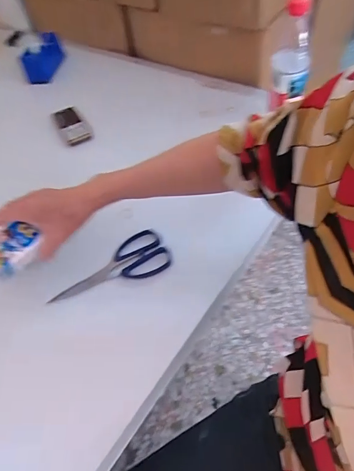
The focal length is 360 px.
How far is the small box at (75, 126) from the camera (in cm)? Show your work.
Opposite edges: (65, 108), (81, 143)
Physical size parallel to the image plane ≈ 8.6 cm
Size in the image = √((81 − 65)² + (143 − 108)²) = 38 px
Depth = focal length × physical size / size in the image = 360 × 8.6 / 38 = 81.5 cm
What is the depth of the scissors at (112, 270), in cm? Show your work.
Opposite edges: (48, 304), (165, 246)
Physical size parallel to the image plane ≈ 19.6 cm
Size in the image = √((165 − 48)² + (304 − 246)²) = 131 px
Depth = focal length × physical size / size in the image = 360 × 19.6 / 131 = 53.9 cm
